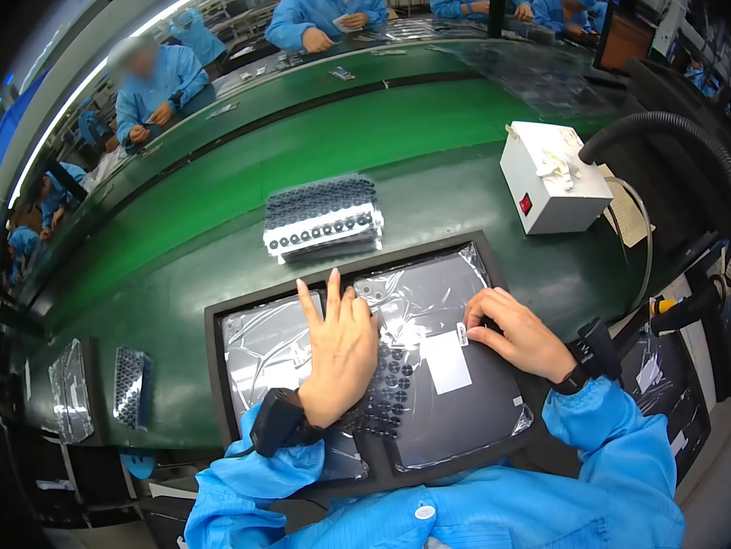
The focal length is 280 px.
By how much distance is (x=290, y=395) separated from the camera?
23.4cm

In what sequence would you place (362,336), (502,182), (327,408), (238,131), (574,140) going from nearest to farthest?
(327,408)
(362,336)
(574,140)
(502,182)
(238,131)

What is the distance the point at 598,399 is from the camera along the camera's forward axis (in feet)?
0.649

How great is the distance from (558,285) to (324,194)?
38.3cm

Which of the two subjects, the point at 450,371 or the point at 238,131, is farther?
the point at 238,131

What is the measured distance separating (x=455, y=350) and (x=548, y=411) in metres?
0.147

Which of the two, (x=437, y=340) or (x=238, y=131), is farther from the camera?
(x=238, y=131)

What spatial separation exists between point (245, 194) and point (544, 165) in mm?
540

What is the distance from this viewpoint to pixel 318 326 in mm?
306

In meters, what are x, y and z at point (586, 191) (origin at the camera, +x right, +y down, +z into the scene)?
(0.296, -0.116, 0.283)

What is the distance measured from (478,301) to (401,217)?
19.6 centimetres

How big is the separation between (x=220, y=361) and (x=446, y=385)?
313 mm

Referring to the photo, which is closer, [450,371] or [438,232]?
[450,371]

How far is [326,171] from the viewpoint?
1.669ft

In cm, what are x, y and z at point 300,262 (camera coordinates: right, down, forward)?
(-10.3, -2.0, 44.1)

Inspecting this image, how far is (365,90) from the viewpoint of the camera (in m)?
0.611

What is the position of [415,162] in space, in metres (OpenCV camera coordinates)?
(0.087, -0.201, 0.473)

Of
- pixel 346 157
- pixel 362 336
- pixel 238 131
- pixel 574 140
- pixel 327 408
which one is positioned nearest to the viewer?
pixel 327 408

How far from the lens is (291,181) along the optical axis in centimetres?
51.8

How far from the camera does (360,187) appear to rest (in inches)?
15.97

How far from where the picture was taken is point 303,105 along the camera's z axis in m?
0.620

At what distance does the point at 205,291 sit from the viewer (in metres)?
0.438

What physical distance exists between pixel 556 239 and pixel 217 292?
57.4 centimetres
